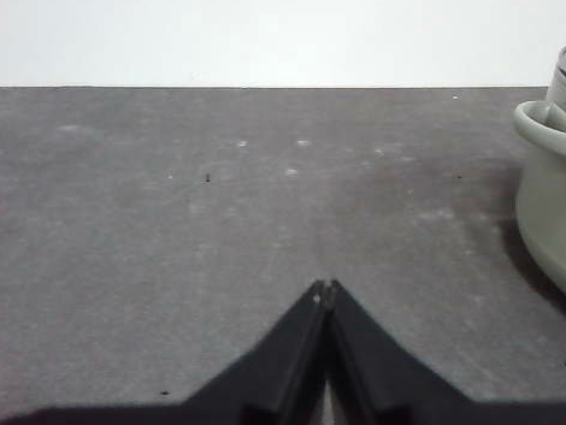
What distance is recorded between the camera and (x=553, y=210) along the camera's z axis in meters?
0.321

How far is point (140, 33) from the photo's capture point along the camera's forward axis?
68.9cm

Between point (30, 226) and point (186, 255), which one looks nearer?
point (186, 255)

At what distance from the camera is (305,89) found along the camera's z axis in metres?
0.715

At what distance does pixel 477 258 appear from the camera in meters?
0.387

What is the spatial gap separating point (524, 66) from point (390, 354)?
0.744m

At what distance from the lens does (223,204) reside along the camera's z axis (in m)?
0.455

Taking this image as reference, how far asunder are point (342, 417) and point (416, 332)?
0.233 metres

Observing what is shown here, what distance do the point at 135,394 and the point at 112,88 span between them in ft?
1.684

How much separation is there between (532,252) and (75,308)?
0.291 metres

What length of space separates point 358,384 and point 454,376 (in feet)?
0.765

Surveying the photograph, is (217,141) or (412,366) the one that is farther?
(217,141)

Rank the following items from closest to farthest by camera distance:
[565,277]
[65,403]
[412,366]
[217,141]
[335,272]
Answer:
1. [412,366]
2. [65,403]
3. [565,277]
4. [335,272]
5. [217,141]

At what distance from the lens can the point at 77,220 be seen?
43.2cm

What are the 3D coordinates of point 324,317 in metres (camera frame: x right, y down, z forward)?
(0.008, 0.021, 0.110)

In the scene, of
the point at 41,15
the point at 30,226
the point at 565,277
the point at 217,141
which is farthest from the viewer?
the point at 41,15

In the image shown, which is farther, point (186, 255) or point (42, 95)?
point (42, 95)

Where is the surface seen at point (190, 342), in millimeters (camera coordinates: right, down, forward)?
(-52, 73, 319)

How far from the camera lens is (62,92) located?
69.7cm

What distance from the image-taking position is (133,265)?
38.2 cm

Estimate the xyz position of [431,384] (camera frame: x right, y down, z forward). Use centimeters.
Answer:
(2.3, 2.6, 8.3)

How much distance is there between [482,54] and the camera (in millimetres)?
717

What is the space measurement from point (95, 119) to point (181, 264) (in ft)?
1.000
